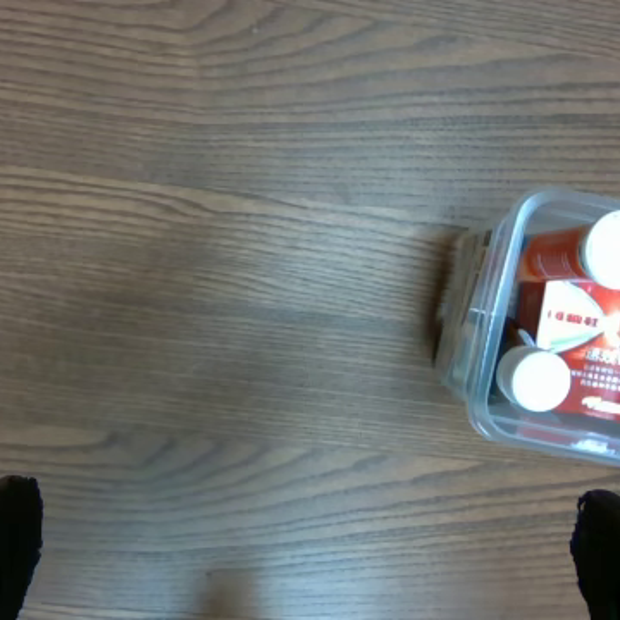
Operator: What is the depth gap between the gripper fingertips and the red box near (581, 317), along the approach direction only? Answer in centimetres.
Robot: 24.0 cm
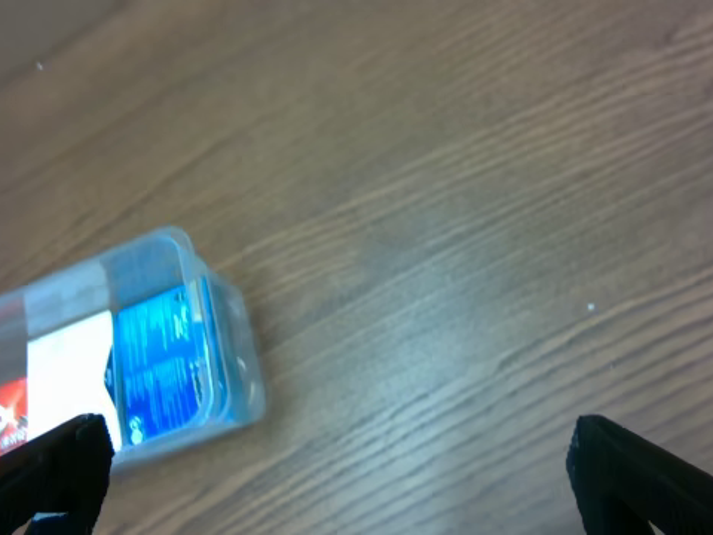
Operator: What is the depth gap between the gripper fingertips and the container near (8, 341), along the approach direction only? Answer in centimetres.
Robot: 25.5 cm
